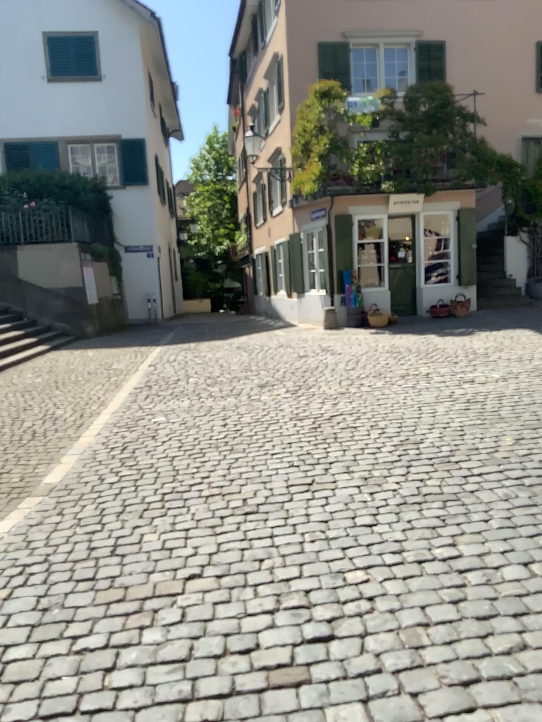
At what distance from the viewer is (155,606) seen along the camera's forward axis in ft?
9.21

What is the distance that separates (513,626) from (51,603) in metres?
2.15

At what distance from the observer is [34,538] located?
12.1ft

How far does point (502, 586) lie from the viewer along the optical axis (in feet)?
8.88

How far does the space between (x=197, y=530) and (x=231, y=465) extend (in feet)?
3.68

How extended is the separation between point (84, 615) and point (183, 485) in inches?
63.6

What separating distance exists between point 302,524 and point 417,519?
686mm

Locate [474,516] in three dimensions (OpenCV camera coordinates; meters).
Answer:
(1.18, 0.92, 3.46)

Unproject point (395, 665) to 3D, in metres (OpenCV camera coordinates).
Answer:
(0.47, 1.17, 2.25)

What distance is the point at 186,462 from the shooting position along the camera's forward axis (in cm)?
482

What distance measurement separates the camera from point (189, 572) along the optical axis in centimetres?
309

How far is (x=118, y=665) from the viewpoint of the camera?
7.87 ft

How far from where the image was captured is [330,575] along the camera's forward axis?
116 inches

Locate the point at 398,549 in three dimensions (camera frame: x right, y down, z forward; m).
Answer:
(0.67, 1.02, 3.15)

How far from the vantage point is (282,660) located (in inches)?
92.0

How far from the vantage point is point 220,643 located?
2.49 m
